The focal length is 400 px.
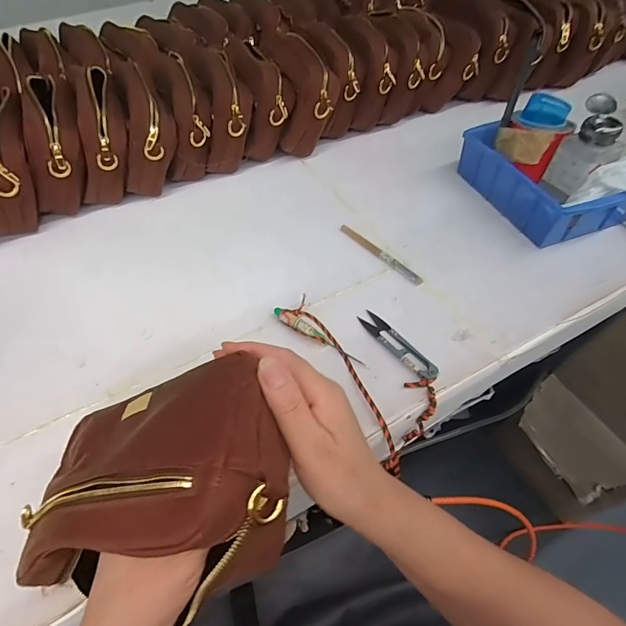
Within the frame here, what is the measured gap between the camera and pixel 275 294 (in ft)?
1.49

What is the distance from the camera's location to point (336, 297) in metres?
0.45

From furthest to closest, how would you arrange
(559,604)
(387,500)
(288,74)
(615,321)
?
(615,321) > (288,74) > (559,604) > (387,500)

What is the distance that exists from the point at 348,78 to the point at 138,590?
0.64 metres

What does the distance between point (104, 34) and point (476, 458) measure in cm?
136.4

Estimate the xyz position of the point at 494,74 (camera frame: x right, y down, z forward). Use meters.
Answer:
(0.328, -0.429, 0.725)

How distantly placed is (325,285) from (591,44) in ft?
2.26

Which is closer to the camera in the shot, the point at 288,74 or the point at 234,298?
the point at 234,298

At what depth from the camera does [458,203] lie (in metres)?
0.59

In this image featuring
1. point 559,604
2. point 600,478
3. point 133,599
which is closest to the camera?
point 133,599

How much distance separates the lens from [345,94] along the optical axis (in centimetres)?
60.7

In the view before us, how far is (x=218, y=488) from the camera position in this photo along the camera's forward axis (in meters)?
0.20

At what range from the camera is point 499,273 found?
55.1cm

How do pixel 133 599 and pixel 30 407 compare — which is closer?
pixel 133 599

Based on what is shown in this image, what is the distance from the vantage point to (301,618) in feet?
1.54

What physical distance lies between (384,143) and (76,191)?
1.556 feet

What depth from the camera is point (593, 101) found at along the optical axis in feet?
1.62

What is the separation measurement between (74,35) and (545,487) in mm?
1377

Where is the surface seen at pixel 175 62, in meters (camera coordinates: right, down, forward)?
(-0.201, -0.367, 0.590)

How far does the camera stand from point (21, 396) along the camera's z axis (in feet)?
1.28

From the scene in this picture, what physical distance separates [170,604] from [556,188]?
587 mm

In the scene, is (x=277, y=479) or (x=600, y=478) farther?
(x=600, y=478)

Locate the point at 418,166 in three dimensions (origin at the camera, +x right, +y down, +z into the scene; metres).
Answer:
(0.168, -0.233, 0.640)
